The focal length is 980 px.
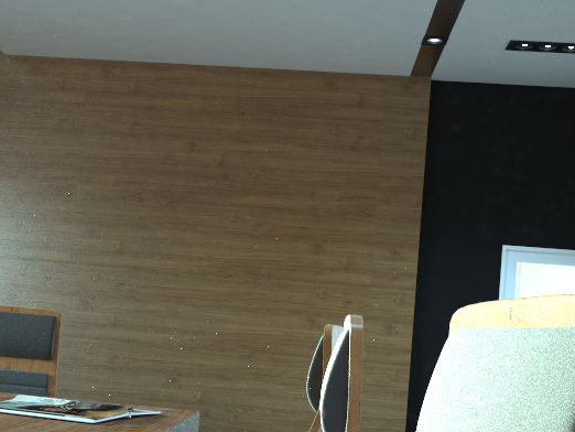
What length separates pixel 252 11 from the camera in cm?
804

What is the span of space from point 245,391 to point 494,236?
2.79 metres

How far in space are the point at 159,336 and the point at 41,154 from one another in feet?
7.11

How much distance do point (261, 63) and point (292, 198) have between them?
1.33 meters

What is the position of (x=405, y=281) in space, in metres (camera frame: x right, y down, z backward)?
(1.12, 0.63, -9.36)

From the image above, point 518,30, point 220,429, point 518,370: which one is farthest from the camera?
point 220,429

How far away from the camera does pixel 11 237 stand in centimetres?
951

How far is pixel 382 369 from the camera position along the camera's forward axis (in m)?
9.25

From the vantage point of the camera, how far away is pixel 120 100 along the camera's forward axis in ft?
31.7

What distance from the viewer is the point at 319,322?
30.6 feet

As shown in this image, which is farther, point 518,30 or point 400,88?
point 400,88

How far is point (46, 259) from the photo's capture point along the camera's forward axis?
9471 millimetres

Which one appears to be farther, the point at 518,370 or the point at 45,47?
the point at 45,47

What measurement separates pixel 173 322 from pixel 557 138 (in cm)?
406

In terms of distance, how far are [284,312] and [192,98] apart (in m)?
2.29

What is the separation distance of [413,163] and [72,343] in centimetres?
373

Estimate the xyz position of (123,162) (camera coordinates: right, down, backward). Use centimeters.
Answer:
(-161, -53, -958)

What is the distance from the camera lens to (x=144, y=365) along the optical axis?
30.5 ft

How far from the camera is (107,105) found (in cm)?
966

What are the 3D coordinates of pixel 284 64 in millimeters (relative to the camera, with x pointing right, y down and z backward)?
(-34, -1444, -9485)

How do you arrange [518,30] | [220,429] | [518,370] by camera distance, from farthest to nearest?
[220,429] > [518,30] > [518,370]

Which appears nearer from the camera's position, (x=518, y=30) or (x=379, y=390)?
(x=518, y=30)

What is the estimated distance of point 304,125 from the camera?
31.4ft
